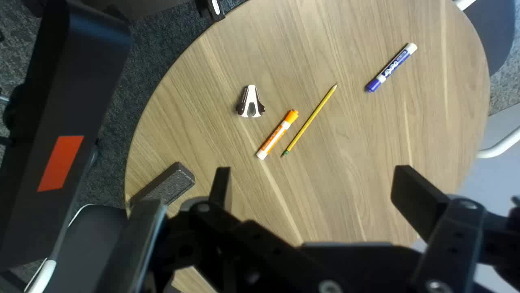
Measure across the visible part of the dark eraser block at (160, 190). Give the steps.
Real size ≈ 5.8 cm
Edge pixels: (152, 180), (171, 203)
Apparent size = sqrt((171 - 152)^2 + (203 - 180)^2) = 30 px
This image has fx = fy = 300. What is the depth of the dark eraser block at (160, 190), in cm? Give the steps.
Depth = focal length * real size / apparent size = 300 * 5.8 / 30 = 58.0 cm
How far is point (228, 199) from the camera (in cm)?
14.0
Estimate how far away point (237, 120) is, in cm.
56.2
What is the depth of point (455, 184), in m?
0.839
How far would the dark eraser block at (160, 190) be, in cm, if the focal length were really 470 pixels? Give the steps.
Depth = focal length * real size / apparent size = 470 * 5.8 / 30 = 90.9 cm
